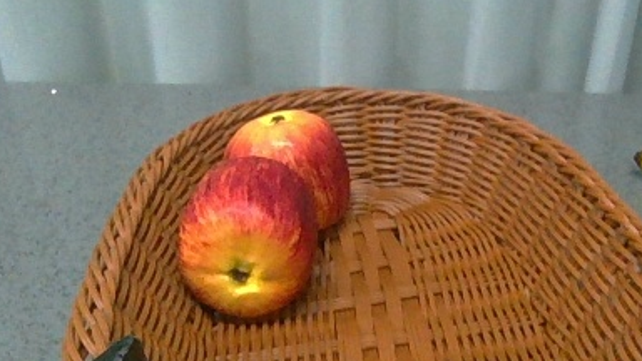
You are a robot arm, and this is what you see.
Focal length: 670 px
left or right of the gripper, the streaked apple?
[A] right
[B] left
B
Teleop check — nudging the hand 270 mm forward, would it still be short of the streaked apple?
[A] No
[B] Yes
A
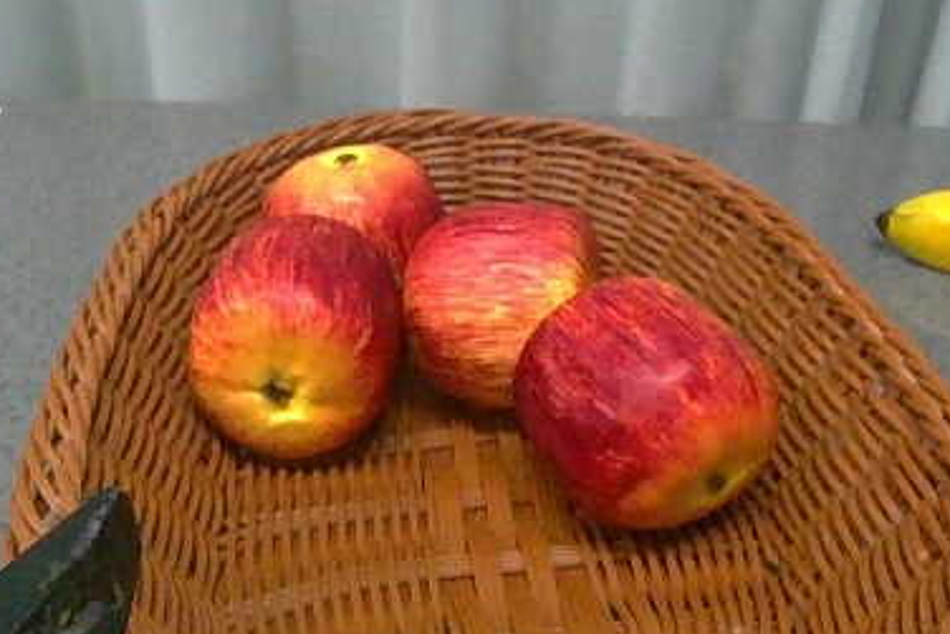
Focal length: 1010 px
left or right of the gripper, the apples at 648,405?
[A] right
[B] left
A
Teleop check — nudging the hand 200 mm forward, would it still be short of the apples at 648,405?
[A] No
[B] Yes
A
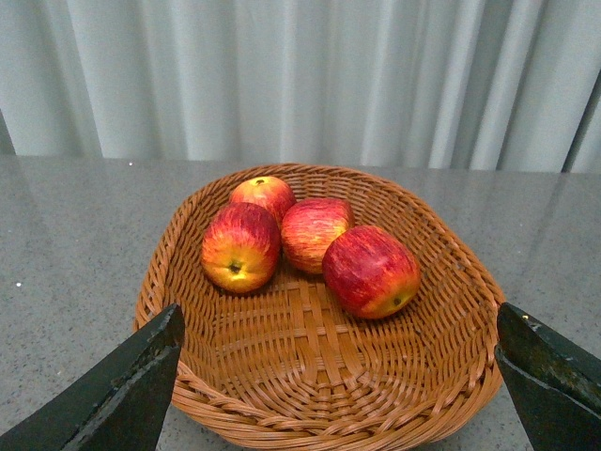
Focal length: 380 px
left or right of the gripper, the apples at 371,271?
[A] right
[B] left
A
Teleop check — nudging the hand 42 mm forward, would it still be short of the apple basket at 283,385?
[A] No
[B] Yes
B
